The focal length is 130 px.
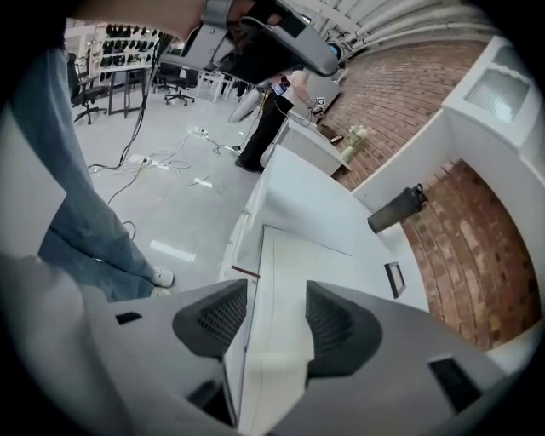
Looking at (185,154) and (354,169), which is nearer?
(354,169)

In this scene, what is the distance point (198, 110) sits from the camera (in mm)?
1617

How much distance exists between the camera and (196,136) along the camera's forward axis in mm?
1250

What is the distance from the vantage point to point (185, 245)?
71.4 centimetres

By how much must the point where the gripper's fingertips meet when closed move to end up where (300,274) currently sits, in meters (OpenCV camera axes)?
(0.040, 0.022, 0.053)

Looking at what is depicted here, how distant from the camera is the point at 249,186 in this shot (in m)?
1.24

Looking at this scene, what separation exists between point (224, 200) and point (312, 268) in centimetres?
98.9

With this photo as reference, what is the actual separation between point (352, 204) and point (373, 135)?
34.01 inches

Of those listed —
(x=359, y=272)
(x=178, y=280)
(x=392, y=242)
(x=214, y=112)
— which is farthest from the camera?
(x=214, y=112)

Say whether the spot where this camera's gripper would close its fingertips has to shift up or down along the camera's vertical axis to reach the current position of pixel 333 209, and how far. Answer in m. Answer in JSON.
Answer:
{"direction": "up", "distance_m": 0.077}

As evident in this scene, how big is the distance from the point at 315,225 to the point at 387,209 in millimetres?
327

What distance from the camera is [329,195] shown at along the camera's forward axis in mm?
354

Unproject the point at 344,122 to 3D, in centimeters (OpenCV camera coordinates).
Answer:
(81.5, -112.8, 119.1)

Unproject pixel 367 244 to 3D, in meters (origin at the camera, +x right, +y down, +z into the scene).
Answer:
(0.266, 0.077, 0.320)

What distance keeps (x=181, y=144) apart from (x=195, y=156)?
25.9 centimetres

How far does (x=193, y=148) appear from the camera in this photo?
1.14m

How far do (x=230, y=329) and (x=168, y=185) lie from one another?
3.820 ft

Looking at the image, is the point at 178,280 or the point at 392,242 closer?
the point at 392,242

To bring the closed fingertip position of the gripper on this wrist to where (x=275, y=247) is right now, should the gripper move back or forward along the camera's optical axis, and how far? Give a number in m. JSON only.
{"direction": "forward", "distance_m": 0.061}

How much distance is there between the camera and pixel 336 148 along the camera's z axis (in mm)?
1193

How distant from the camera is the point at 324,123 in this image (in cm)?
165.4

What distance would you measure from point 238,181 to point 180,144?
2.612 ft

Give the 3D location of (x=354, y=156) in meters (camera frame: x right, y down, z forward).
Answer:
(0.672, -0.523, 0.920)

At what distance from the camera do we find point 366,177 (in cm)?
76.2

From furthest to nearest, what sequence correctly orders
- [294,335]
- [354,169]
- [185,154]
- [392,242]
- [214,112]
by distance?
[214,112] > [185,154] > [354,169] > [392,242] > [294,335]

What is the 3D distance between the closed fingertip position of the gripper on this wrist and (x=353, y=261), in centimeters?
22.8

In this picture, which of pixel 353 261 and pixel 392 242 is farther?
pixel 392 242
